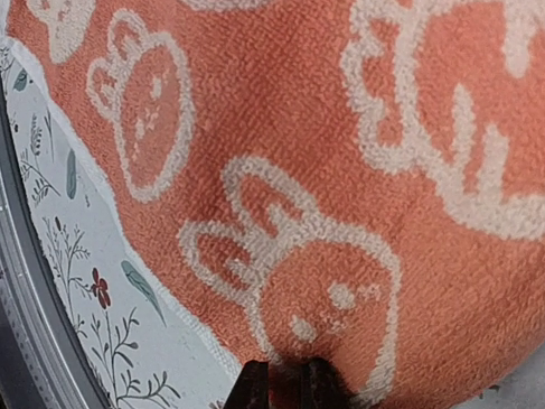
Between point x=199, y=43 and point x=366, y=48, the one more in the foreground is point x=366, y=48.
From the lens, point x=104, y=150 is about 12.1 cm away.
Looking through the camera, point x=245, y=141 is about 8.4 cm away.
The camera sees point x=216, y=401 at a depth of 13.0 cm.
Of point x=77, y=307 and point x=353, y=56, the one sitting further away is point x=77, y=307.
The segment joining point x=366, y=48 and point x=104, y=150 has a length of 9.4 cm.
Measured point to point, point x=77, y=307 and point x=216, y=401 are 10.5 cm apart.
